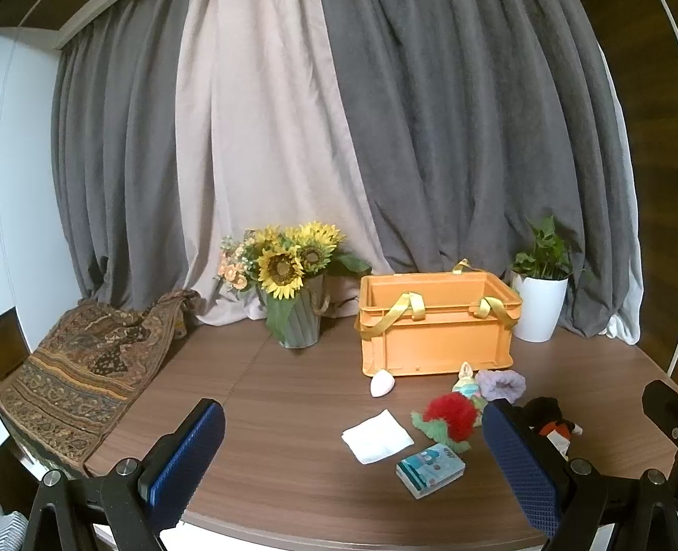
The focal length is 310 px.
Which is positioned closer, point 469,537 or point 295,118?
point 469,537

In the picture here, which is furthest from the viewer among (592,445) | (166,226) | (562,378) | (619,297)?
(166,226)

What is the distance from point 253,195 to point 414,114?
1.378ft

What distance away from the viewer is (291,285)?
56.0cm

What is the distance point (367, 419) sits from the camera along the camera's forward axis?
441 millimetres

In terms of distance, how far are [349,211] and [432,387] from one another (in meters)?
0.435

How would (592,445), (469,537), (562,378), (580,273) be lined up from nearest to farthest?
(469,537), (592,445), (562,378), (580,273)

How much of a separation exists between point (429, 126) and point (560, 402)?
2.021ft

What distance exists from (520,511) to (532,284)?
17.64 inches

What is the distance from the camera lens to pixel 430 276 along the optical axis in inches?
25.67

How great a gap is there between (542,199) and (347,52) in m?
0.582

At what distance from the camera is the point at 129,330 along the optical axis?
738 mm

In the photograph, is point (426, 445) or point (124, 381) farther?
point (124, 381)

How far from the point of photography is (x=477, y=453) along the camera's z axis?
340mm

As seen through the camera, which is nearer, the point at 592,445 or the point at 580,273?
the point at 592,445

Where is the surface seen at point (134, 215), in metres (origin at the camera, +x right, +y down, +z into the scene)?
(-0.578, -0.186, 0.740)

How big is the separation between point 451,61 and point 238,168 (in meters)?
0.576

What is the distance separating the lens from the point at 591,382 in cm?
42.0

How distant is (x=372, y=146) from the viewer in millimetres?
693

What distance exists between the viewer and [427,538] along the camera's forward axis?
0.769 ft

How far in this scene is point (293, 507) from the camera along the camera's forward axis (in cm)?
29.5

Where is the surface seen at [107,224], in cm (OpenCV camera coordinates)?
(-71.8, -18.0, 76.8)

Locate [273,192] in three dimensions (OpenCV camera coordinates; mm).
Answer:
(-157, -200, 722)
